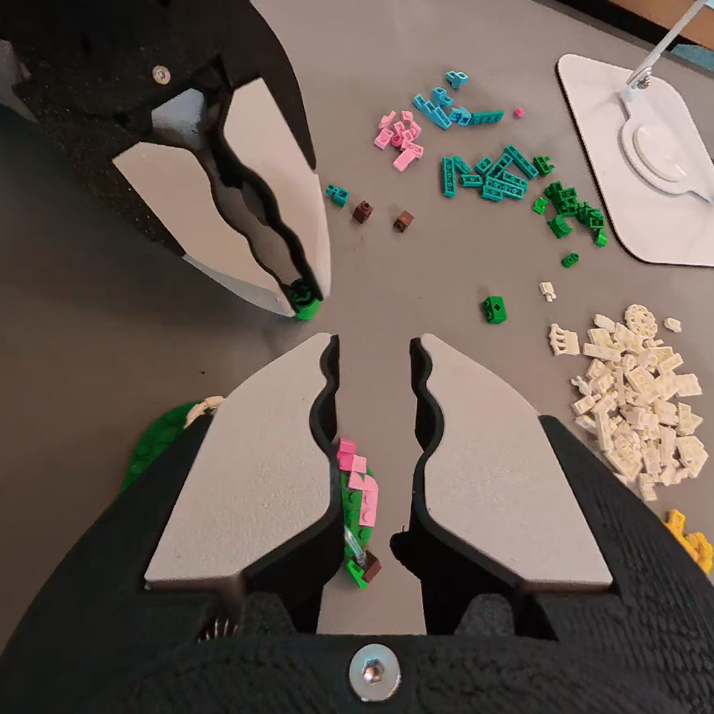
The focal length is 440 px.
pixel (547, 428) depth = 8.9 centimeters
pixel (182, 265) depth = 23.7 centimeters
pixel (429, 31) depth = 36.9 centimeters
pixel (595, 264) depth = 33.2 centimeters
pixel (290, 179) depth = 19.1 centimeters
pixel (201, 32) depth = 16.5 centimeters
